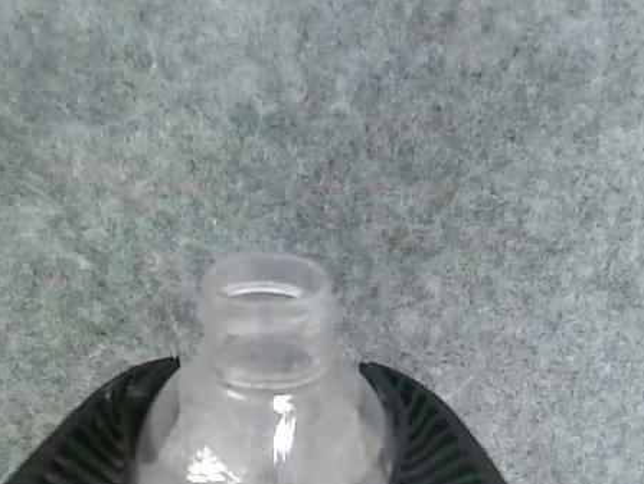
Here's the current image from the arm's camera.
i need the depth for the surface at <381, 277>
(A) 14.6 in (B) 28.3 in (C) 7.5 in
C
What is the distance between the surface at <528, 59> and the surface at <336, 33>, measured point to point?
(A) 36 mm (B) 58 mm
B
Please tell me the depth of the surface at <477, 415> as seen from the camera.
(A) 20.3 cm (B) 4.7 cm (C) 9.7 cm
A
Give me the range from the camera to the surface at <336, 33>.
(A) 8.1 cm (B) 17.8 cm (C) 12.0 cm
B
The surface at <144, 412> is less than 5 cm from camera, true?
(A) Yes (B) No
B
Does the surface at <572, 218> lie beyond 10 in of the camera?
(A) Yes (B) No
B
